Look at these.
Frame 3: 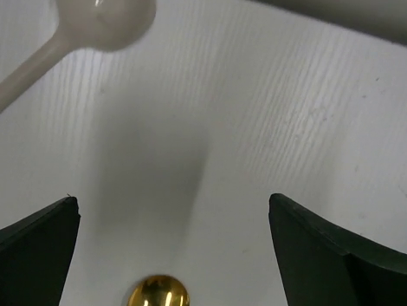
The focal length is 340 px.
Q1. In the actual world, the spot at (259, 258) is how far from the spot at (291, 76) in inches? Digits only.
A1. 4.6

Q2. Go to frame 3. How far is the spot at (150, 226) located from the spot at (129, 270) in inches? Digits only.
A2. 1.3

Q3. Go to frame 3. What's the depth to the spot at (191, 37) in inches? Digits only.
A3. 7.3

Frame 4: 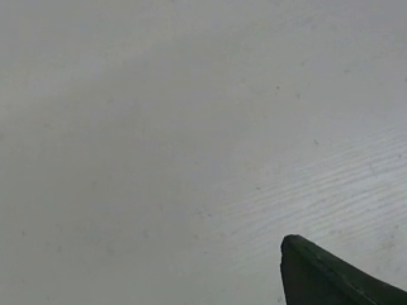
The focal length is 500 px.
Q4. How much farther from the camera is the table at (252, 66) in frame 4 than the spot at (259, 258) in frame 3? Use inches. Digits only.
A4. 9.0

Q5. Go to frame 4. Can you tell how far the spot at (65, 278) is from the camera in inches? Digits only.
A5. 16.7

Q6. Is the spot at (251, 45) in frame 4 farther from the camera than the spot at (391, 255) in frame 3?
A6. Yep.

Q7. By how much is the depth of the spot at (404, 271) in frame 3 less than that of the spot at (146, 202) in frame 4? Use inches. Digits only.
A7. 14.4

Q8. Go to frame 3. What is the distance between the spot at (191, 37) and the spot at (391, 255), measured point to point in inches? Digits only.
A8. 5.6

